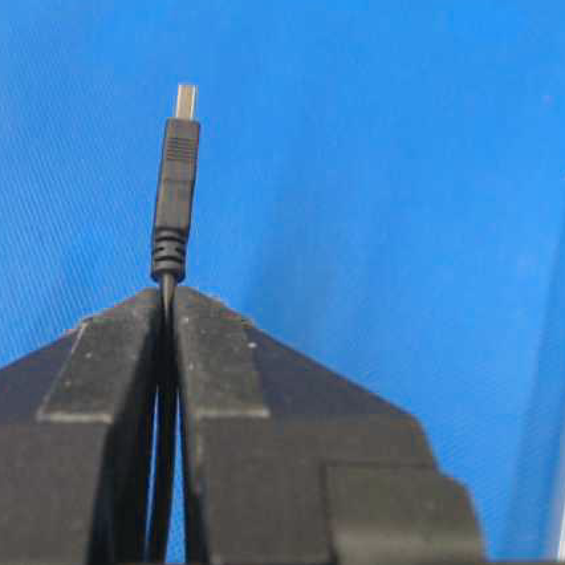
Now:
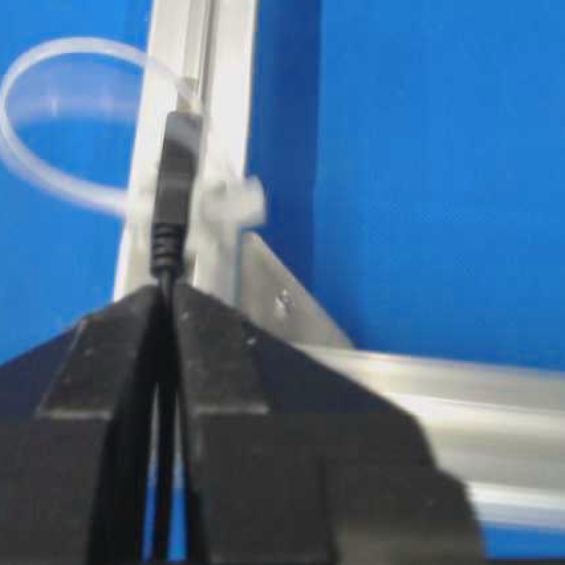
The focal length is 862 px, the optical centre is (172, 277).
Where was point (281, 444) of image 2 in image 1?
on the gripper
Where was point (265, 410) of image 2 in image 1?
on the gripper
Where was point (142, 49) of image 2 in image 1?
out of view
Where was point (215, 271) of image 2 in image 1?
out of view
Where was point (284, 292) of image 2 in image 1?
out of view
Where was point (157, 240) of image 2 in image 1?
moved
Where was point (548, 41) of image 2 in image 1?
out of view
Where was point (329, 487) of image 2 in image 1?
on the gripper
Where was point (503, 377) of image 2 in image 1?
out of view
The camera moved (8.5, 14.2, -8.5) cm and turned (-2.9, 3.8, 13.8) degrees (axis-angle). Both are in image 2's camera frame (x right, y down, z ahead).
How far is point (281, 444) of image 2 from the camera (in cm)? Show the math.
In image 1: it moves with the camera, so can't triangulate
Estimated depth: about 7.9 cm
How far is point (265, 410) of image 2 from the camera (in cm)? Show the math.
In image 1: it moves with the camera, so can't triangulate
Estimated depth: about 8.6 cm
